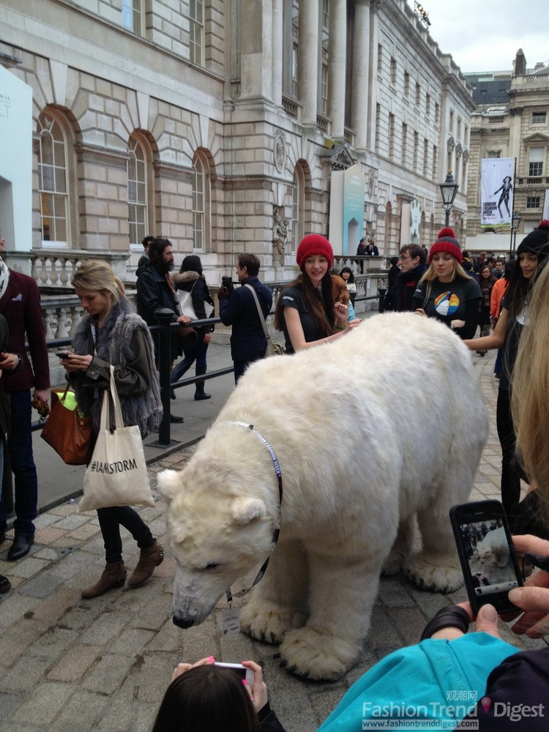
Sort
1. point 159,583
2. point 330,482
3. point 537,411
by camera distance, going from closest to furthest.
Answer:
point 537,411
point 330,482
point 159,583

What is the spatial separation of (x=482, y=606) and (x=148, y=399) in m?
2.76

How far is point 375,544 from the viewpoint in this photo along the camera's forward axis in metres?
2.82

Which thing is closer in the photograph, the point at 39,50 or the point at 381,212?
the point at 39,50

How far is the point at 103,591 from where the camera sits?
3.65 meters

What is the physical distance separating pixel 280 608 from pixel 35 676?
125 centimetres

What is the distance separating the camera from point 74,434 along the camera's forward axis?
363 centimetres

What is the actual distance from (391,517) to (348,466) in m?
0.44

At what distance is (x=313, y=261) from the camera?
15.2 feet

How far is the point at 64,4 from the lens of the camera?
44.7ft

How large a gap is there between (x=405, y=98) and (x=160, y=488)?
44.4 meters

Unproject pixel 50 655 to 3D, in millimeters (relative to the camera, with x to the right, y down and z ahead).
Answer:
(-1147, 1480, 3061)

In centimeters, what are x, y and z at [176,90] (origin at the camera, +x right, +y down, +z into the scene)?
(-294, -829, 1800)

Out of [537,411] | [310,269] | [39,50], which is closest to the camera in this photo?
[537,411]

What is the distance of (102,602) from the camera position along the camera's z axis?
11.7ft

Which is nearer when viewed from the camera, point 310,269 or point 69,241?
point 310,269

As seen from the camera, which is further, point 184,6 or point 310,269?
point 184,6

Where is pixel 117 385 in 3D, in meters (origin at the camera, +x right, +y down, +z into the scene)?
(-0.94, 0.12, 3.57)

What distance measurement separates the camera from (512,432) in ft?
13.6

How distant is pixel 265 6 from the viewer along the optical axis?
20234 mm

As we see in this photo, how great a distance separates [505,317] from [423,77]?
155ft

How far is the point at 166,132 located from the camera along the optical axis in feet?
58.1

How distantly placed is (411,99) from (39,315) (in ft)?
144
